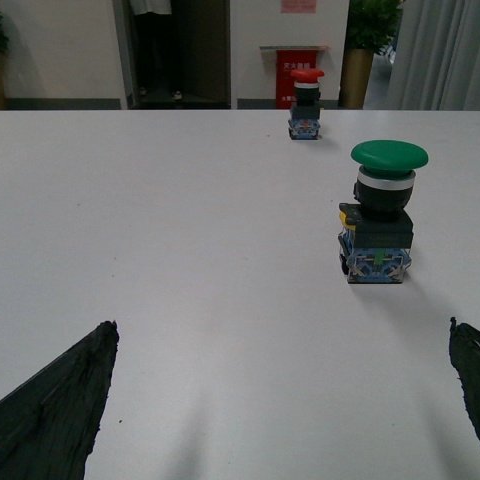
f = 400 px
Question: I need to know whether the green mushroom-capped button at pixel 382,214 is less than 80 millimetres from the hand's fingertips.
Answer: no

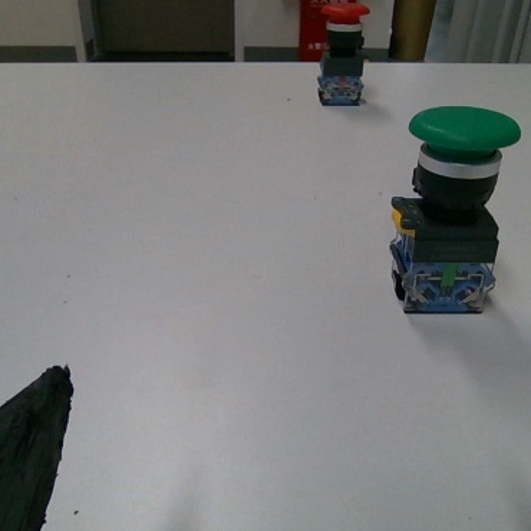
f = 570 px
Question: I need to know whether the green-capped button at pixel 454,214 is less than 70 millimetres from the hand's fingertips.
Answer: no

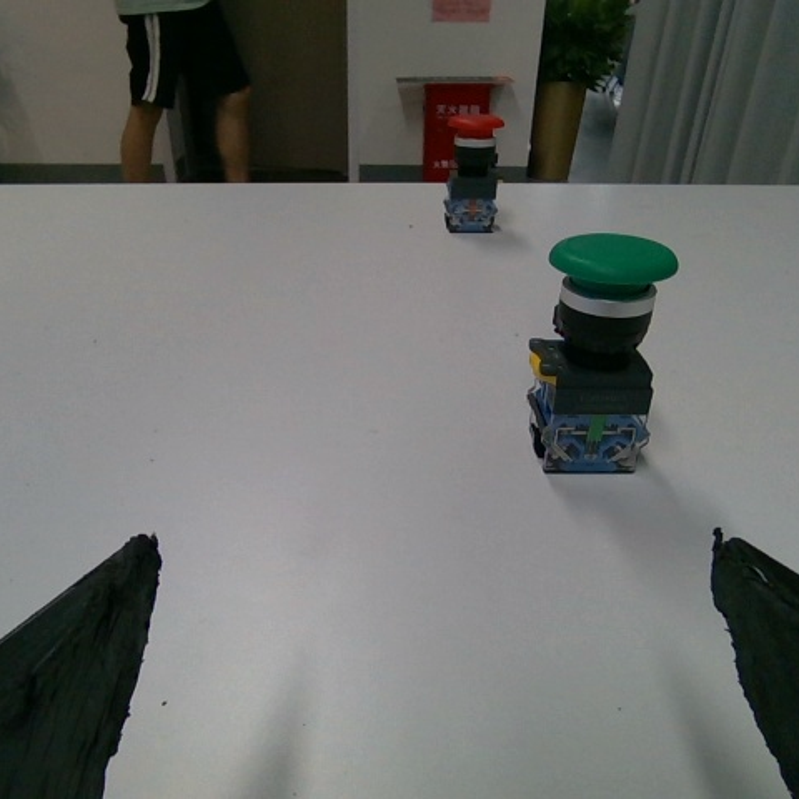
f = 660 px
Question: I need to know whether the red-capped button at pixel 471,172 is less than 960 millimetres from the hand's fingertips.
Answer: yes

